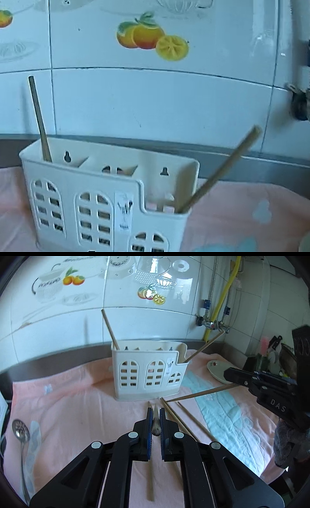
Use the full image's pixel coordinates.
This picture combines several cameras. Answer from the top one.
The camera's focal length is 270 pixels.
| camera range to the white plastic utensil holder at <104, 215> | 10.4 inches |
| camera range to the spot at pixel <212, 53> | 14.7 inches |
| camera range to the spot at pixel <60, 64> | 15.0 inches |
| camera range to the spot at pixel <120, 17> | 14.2 inches |
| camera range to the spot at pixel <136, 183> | 9.6 inches |
